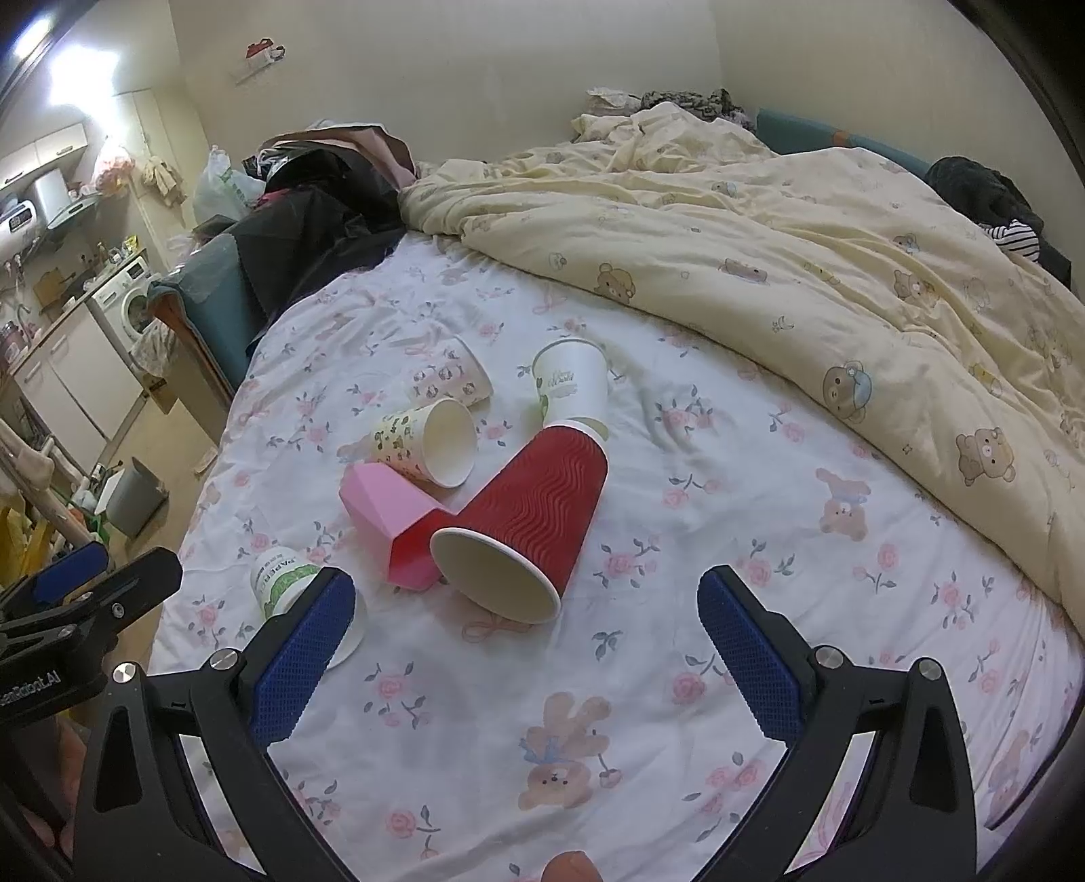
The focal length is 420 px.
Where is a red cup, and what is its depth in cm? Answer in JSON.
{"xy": [510, 552], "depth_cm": 20.5}
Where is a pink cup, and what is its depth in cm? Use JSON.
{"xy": [393, 515], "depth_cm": 26.1}
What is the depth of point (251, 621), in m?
0.271
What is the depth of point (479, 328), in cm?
50.2
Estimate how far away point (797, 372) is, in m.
0.315
